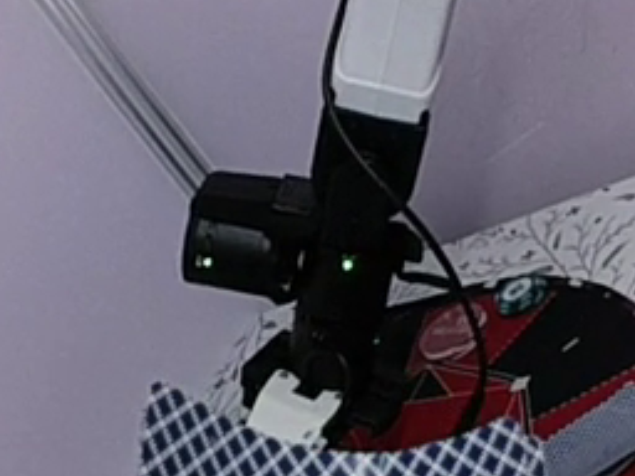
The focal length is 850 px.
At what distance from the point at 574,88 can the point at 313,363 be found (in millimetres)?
398

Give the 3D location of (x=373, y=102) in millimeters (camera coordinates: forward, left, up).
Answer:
(441, -29, 71)

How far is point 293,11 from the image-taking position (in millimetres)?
825

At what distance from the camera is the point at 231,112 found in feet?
3.056

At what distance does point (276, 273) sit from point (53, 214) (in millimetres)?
425

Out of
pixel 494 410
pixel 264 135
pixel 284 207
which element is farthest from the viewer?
pixel 264 135

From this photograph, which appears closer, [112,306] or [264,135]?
[112,306]

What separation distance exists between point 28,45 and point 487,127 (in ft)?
1.629

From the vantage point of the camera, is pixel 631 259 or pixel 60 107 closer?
pixel 631 259

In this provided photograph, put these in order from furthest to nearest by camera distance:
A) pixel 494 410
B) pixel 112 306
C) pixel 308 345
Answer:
1. pixel 112 306
2. pixel 494 410
3. pixel 308 345

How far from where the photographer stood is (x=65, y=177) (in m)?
0.866

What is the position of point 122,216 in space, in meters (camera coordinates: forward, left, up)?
(0.908, 0.212, 0.025)

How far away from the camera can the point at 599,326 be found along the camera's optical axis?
0.567 metres

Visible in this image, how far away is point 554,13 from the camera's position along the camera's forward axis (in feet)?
2.361

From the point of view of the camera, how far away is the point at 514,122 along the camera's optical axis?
80.1 centimetres

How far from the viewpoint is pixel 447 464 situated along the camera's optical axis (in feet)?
0.376

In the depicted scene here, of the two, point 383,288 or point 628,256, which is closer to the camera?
point 383,288

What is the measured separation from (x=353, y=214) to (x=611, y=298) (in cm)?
23.0

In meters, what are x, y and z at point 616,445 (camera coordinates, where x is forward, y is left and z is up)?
(0.455, -0.172, -0.118)

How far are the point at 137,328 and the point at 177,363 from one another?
0.198ft

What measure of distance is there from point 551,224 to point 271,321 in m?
0.371

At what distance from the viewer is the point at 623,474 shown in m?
0.435

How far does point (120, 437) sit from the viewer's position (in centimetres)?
81.3
